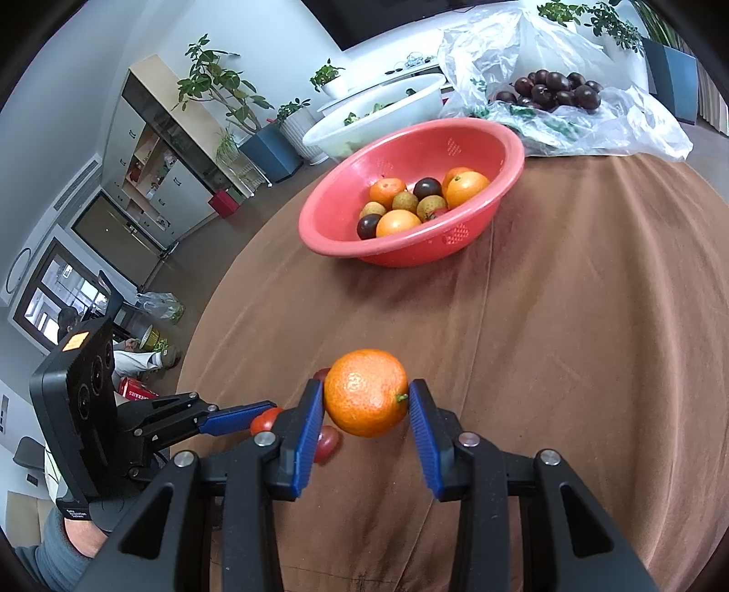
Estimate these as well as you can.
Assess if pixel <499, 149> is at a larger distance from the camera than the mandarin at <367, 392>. Yes
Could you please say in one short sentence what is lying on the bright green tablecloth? The tablecloth is actually brown, and fruit, a bowl and a plastic bag are among the things on it.
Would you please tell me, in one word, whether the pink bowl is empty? No
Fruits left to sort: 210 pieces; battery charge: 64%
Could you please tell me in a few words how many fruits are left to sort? 210 pieces
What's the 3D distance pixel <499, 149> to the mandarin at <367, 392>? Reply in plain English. I'd say 20.0 cm.
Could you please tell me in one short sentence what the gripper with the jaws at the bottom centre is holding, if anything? It is holding an orange citrus fruit.
